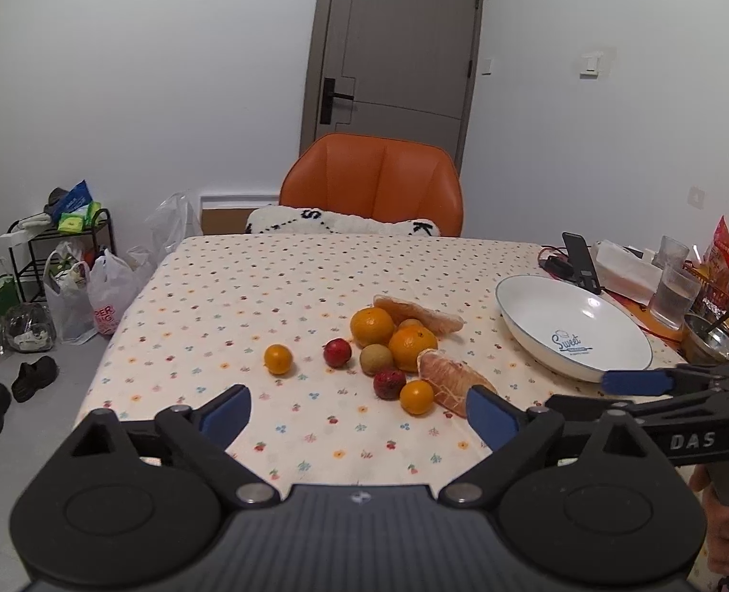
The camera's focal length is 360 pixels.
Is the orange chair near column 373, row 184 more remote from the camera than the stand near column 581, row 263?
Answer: yep
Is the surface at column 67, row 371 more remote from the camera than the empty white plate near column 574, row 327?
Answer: yep
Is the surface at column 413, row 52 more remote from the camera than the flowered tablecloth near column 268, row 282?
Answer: yep
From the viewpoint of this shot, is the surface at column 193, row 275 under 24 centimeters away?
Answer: nope
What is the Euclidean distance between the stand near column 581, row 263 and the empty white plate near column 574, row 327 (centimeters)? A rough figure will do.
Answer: about 21 centimeters
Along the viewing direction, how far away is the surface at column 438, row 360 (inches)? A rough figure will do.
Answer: about 10 inches
